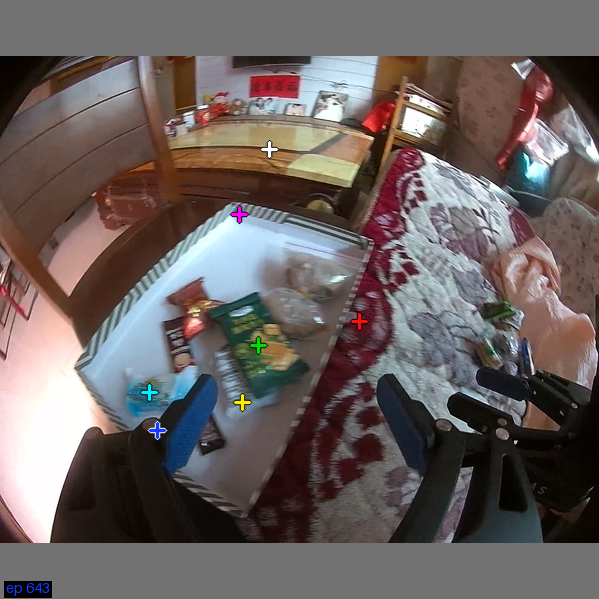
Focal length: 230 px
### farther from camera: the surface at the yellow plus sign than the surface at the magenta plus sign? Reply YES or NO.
NO.

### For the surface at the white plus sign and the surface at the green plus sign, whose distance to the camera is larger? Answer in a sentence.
Comparing how far the surface at the white plus sign and the surface at the green plus sign are from the camera, the farther is the surface at the white plus sign.

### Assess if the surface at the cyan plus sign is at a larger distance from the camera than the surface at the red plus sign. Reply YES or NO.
NO.

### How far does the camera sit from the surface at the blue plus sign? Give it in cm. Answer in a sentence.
The surface at the blue plus sign is at a depth of 6.5 cm.

